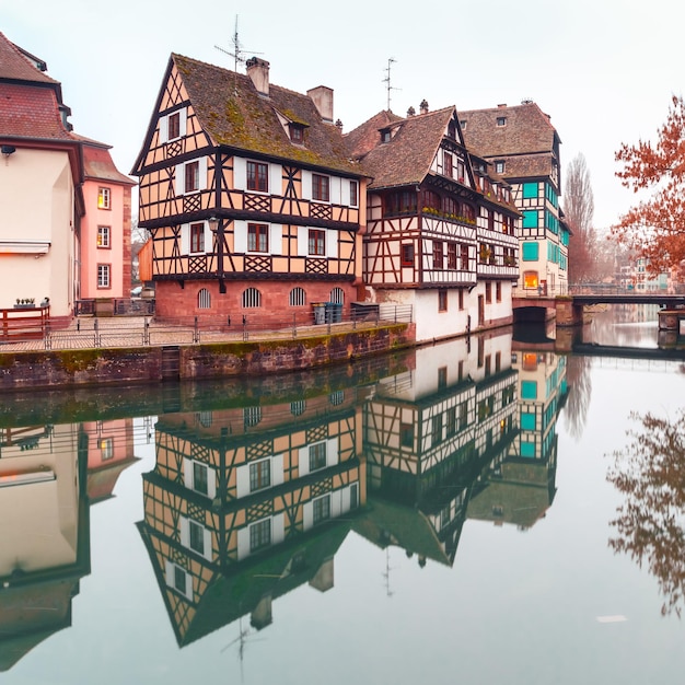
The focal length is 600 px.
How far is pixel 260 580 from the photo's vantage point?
7324mm

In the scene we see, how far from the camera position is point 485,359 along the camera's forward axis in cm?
2733

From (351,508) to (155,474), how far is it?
3.92m

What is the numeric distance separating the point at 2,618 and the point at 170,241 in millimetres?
21887

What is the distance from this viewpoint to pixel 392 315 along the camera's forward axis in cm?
2994

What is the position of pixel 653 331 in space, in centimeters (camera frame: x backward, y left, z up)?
(-4616, -2397, 88)

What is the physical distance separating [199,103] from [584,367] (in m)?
19.4

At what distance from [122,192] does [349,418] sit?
30990 millimetres

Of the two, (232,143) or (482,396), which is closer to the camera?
(482,396)

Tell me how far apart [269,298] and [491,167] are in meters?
31.6

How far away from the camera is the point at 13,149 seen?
20.6 metres

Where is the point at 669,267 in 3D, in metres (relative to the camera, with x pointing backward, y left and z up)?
(-13.98, -7.62, 1.75)

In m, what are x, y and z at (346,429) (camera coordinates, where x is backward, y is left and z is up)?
(-14.62, -0.09, -2.12)

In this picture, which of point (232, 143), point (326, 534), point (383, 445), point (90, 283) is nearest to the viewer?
point (326, 534)

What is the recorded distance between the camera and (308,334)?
23453mm

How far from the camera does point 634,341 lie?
36.9 metres

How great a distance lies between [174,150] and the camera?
83.7 feet

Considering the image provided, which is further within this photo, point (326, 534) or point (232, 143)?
point (232, 143)

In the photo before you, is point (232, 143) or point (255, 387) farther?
point (232, 143)

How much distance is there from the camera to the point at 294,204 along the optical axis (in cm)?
2578

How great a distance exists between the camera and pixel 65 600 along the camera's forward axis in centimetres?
671

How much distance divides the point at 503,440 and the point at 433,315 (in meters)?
18.4

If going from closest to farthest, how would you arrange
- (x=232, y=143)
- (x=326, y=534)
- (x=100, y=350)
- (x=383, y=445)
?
(x=326, y=534) < (x=383, y=445) < (x=100, y=350) < (x=232, y=143)
